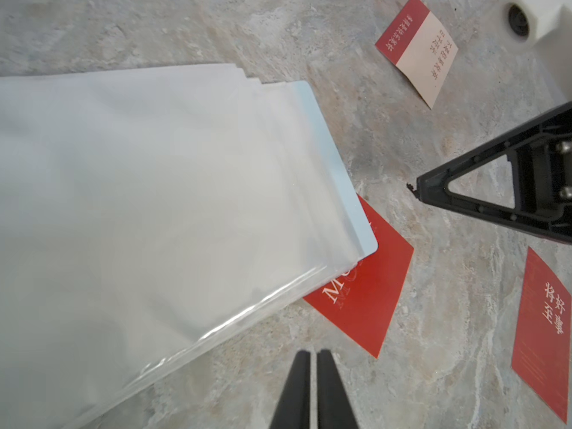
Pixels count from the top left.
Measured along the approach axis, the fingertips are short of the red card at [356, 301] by 9.3 cm.
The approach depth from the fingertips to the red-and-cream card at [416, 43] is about 32.6 cm.
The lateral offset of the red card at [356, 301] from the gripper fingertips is 3.0 cm right.
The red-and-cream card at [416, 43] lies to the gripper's right.
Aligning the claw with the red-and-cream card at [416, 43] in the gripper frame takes 12.3 cm right and 8.7 cm up.
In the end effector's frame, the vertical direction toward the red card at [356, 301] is down.
